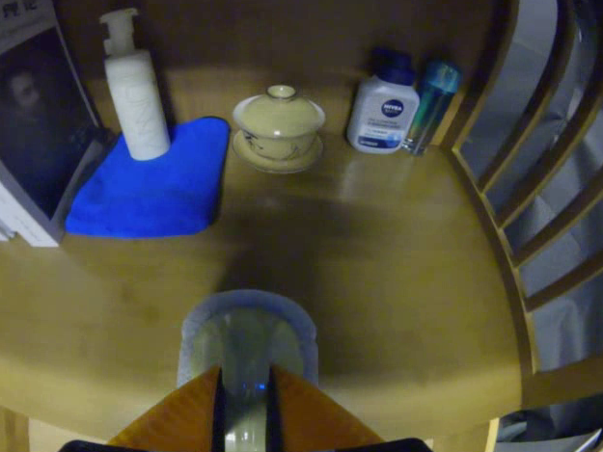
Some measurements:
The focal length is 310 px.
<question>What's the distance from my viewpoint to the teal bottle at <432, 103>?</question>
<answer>Estimated at 0.282 m.</answer>
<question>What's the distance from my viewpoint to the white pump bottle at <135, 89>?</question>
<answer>Estimated at 0.226 m.</answer>
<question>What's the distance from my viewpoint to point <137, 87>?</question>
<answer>Estimated at 0.225 m.</answer>
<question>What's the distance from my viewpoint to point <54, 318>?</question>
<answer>Estimated at 0.178 m.</answer>
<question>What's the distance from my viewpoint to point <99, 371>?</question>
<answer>Estimated at 0.161 m.</answer>
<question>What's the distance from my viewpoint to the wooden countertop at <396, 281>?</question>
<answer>Estimated at 0.240 m.</answer>
